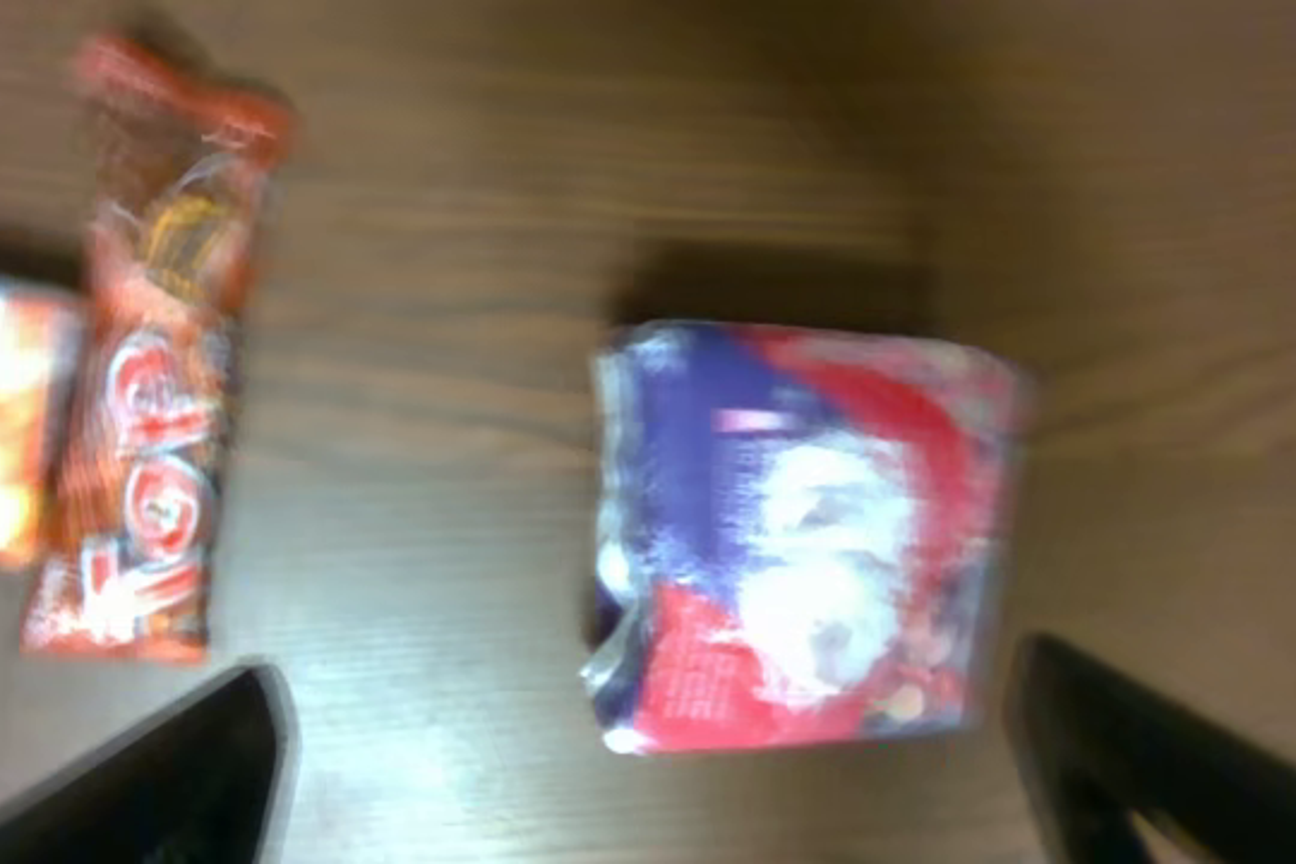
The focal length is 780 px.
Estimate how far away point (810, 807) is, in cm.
31.7
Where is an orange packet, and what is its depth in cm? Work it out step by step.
Location: (188, 133)
Edges: (129, 655), (185, 73)
Apparent span = sqrt((185 - 129)^2 + (655 - 73)^2) = 585 px
Physical span ≈ 17.3 cm
Depth = focal length * physical span / apparent span = 780 * 17.3 / 585 = 23.1 cm
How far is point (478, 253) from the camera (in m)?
0.250
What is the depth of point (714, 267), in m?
0.268
